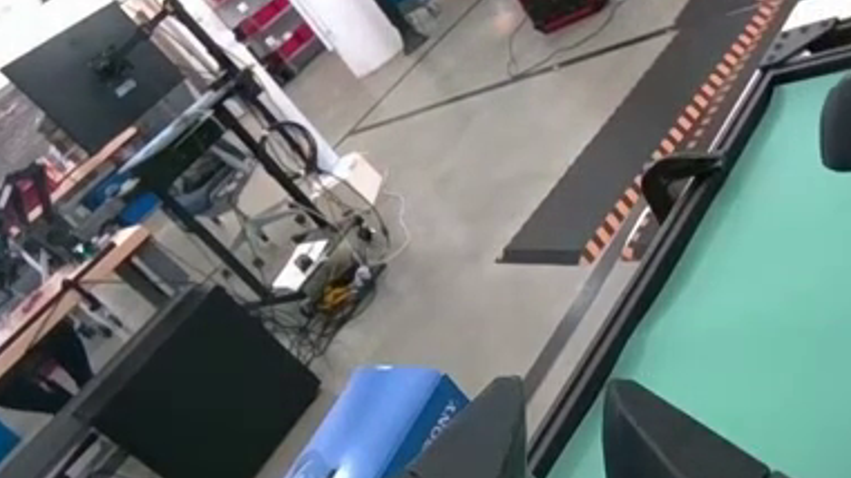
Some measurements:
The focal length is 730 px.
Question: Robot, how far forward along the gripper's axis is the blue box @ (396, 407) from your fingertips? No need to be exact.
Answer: 0.19 metres

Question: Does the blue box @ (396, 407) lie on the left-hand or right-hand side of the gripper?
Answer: Left

